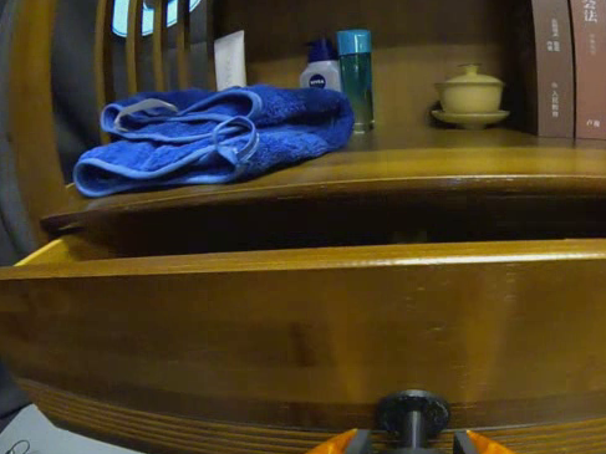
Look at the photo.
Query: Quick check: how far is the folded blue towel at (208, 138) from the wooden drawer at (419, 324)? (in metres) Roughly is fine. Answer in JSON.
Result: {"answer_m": 0.19}
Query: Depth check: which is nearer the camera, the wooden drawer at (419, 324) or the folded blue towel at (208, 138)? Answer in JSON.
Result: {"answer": "wooden drawer"}
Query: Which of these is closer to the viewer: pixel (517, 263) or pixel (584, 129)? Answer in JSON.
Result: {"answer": "pixel (517, 263)"}
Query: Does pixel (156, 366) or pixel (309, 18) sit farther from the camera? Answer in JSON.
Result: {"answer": "pixel (309, 18)"}
